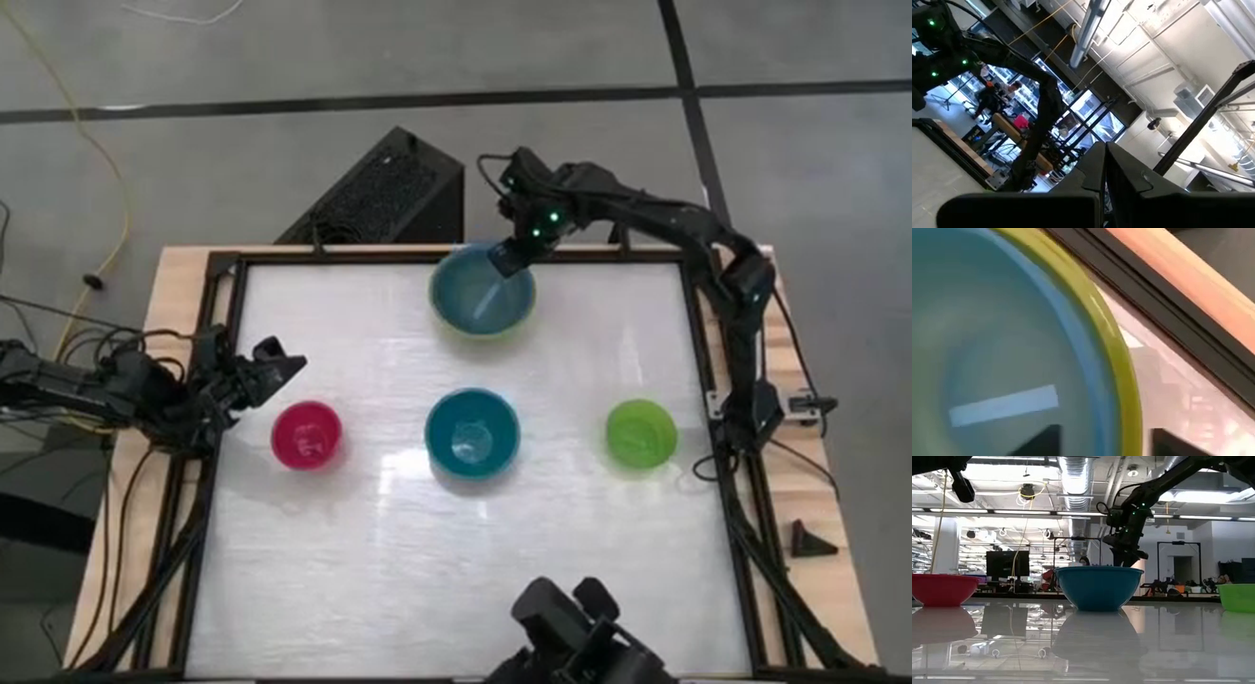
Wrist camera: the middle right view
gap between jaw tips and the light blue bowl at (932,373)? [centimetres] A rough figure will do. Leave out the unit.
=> 11
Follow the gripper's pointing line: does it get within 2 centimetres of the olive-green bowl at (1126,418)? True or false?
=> true
